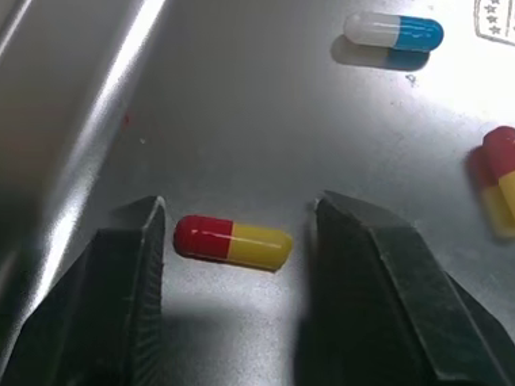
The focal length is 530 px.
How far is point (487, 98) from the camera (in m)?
0.116
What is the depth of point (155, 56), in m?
0.120
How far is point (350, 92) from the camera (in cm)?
11.6
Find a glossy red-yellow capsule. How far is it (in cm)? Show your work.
Pixel: (203, 237)
Edges: (175, 232), (289, 252)
Apparent span = sqrt((289 - 175)^2 + (252 - 232)^2) = 116 px
Actual span ≈ 2.2 cm
Depth = focal length * actual span / apparent span = 530 * 2.2 / 116 = 10.1 cm
